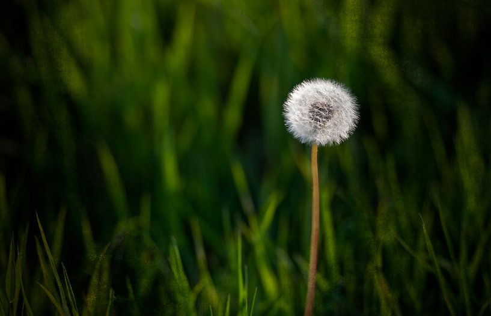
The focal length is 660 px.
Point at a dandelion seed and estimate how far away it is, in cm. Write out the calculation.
Position in the image: (321, 112)
Opposite edges: (283, 107), (357, 118)
Apparent size = sqrt((357 - 283)^2 + (118 - 107)^2) = 75 px
Real size ≈ 4.2 cm
Depth = focal length * real size / apparent size = 660 * 4.2 / 75 = 37.0 cm
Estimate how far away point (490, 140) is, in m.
0.51
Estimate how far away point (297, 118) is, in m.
0.37
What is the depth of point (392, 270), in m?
0.43
